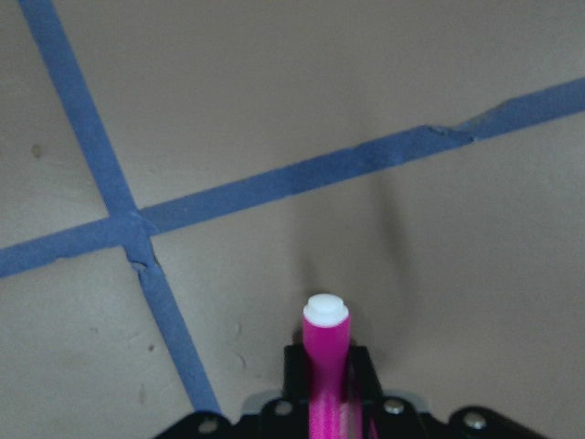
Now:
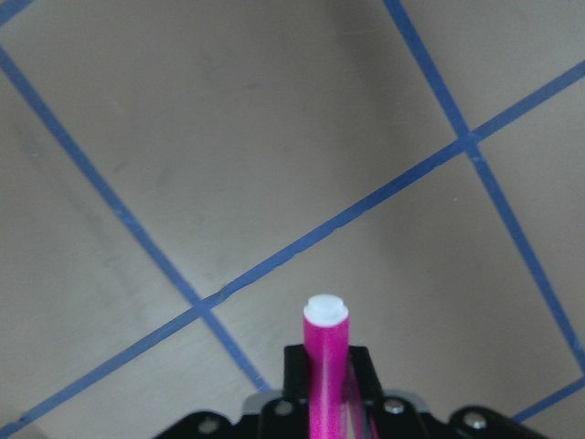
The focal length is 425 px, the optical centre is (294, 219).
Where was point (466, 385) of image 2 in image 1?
out of view
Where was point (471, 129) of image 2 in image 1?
[139, 206]
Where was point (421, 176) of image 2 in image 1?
[31, 269]
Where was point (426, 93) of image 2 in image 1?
[46, 104]
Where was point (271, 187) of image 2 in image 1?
out of view
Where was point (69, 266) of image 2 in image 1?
out of view
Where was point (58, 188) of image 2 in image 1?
out of view
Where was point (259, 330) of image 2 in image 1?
out of view
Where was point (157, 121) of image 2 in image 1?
out of view
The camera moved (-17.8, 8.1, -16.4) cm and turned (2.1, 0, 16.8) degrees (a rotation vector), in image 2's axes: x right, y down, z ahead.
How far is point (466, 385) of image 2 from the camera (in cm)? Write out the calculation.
In image 1: out of view, so can't triangulate
Depth ≈ 36.1 cm
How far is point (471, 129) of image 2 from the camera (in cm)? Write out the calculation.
In image 1: (139, 206)
Lens distortion: small
With the camera's turn undone = (139, 206) rotated by (-2.1, 0, -16.8) degrees = (144, 267)
Shift in x = 144 - 471 = -327 px
Pixels from centre = 144 - 294 = -150 px
Depth = (focal length × move right - pixels from centre × move ahead) / shift = (425 × (-17.8) - (-150) × (-16.4)) / (-327) = (-7565 - 2460) / (-327) = -10025 / (-327) = 30.7 cm
